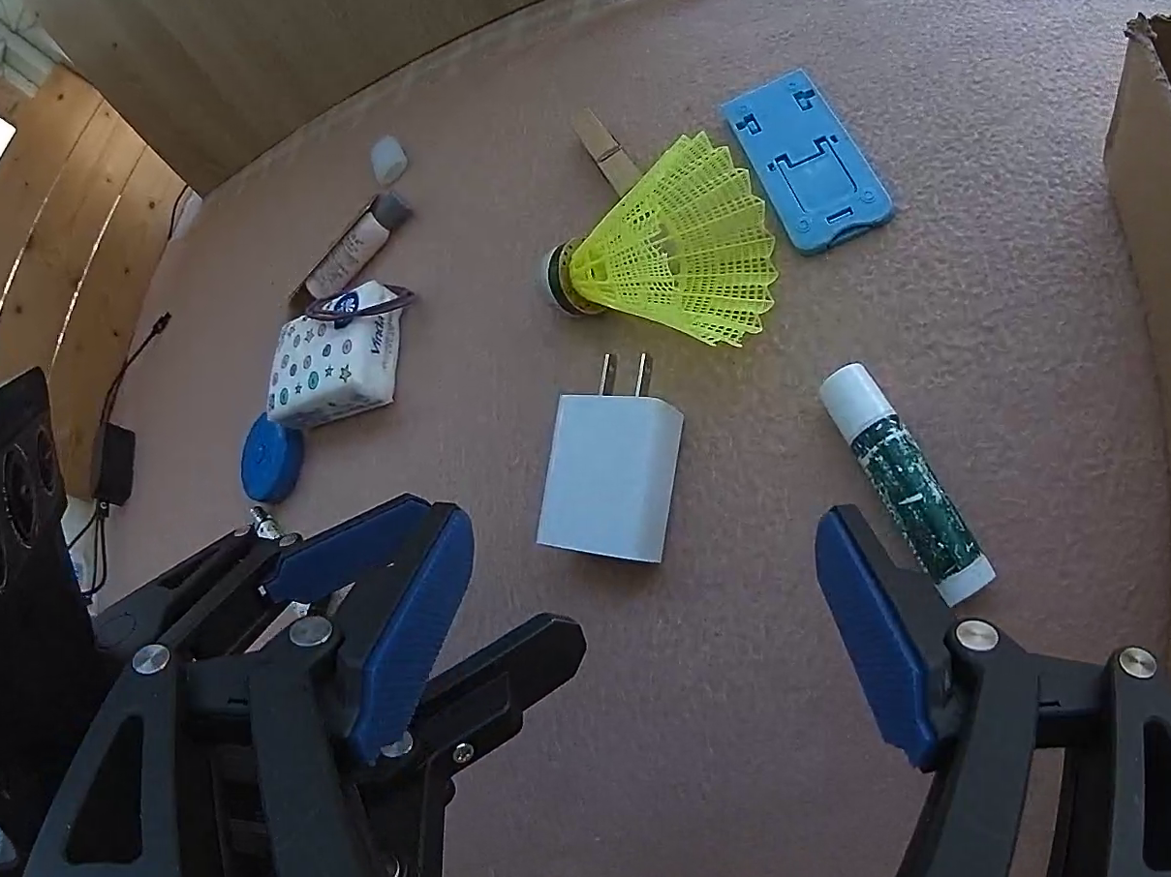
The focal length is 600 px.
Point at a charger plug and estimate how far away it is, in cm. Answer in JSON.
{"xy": [614, 446], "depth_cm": 16.6}
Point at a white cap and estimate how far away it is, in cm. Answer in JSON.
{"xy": [856, 403], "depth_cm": 14.8}
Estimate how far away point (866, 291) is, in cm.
17.2
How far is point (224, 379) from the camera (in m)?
0.34
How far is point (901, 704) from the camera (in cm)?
6.6
